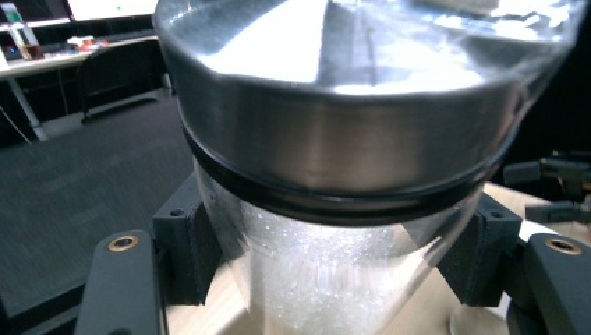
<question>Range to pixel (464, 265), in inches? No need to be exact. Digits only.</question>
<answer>3</answer>
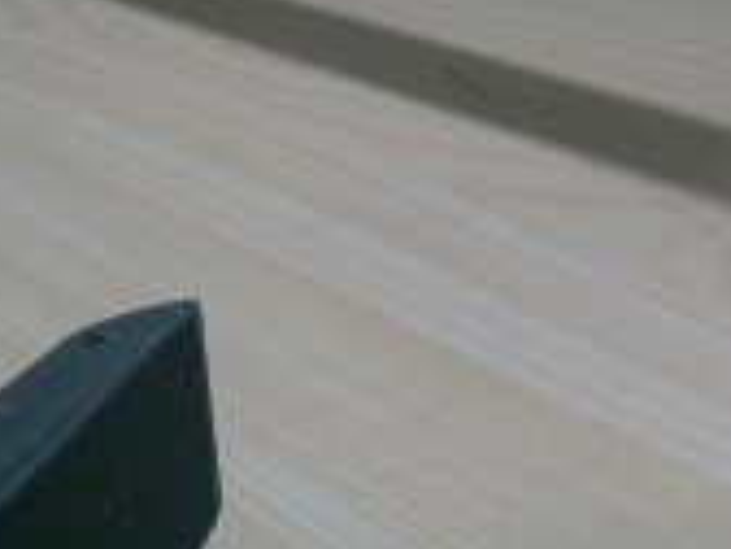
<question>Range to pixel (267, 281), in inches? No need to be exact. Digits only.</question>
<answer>7</answer>
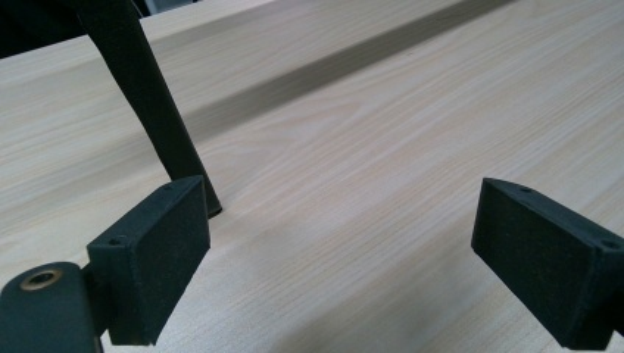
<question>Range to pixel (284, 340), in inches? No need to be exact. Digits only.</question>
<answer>5</answer>
